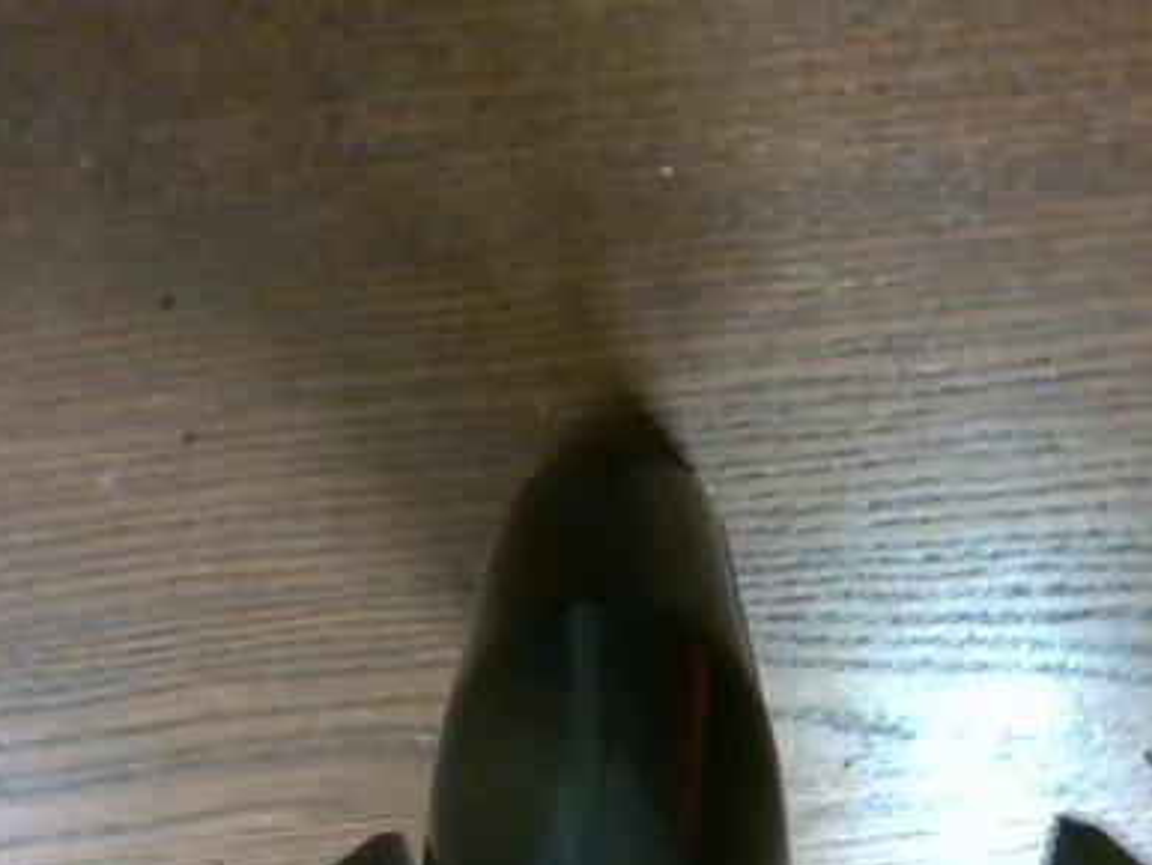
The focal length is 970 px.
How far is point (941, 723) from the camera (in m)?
0.17
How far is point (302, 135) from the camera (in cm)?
12.2
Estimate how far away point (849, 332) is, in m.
0.14
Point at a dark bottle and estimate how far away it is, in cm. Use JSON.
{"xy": [604, 854], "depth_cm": 7.3}
